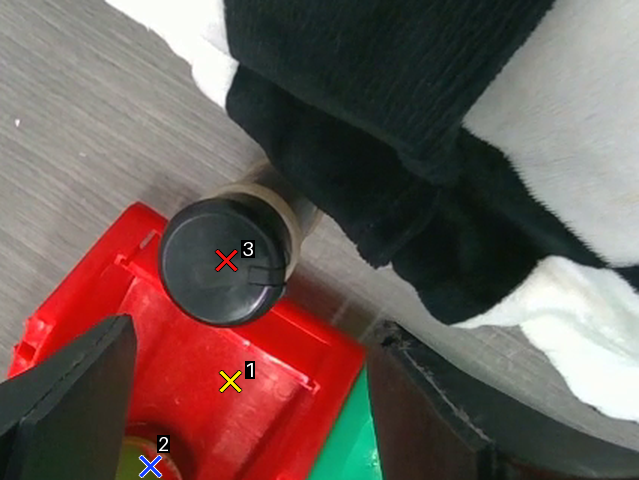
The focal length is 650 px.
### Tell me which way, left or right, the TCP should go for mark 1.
left

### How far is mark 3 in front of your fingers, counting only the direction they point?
4.0 cm

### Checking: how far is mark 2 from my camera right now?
30.8 cm

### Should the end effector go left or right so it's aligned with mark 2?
left

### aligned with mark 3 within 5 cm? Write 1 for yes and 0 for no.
1

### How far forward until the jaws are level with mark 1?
7.4 cm

